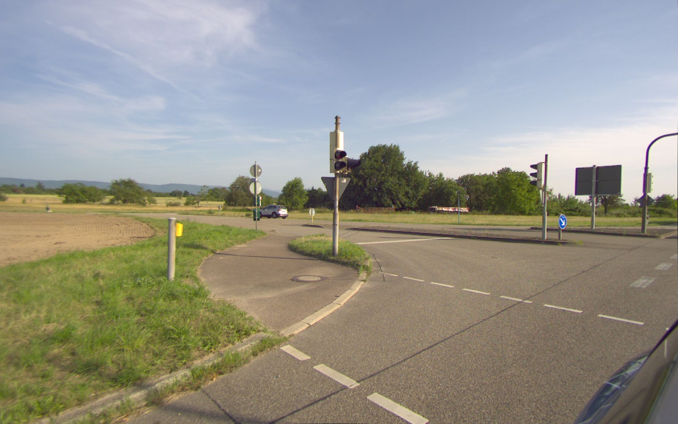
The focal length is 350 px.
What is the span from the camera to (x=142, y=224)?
26.7m

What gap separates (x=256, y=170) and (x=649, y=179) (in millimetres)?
21952

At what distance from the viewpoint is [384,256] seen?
1054 cm

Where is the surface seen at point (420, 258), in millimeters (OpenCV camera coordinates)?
(2493, 1396, 10144)

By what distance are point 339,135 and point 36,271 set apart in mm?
6972

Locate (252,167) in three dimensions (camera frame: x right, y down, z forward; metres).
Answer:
(-4.00, -1.90, 17.07)

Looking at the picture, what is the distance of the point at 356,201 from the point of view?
79708 mm

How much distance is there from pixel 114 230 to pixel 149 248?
48.5 feet

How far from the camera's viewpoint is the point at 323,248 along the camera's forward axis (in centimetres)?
1013

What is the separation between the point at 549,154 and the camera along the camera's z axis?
15704 millimetres

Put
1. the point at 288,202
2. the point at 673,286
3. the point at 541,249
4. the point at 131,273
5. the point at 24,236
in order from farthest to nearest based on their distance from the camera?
the point at 288,202 → the point at 24,236 → the point at 541,249 → the point at 673,286 → the point at 131,273

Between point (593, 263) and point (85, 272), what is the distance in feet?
38.1

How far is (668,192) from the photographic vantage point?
7264 centimetres

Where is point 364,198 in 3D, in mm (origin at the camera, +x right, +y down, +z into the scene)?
(6739, -2105, 77709)

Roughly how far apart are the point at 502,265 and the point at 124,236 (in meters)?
18.6

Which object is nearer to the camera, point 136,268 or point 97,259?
point 136,268

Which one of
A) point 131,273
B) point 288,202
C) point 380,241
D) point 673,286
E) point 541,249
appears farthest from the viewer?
point 288,202

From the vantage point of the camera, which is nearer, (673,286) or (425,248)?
(673,286)

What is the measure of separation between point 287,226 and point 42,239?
14.1 m

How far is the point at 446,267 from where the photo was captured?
860cm

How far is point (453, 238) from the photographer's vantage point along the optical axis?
54.5 feet

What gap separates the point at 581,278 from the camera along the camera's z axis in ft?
24.3

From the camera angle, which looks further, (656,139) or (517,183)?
(517,183)
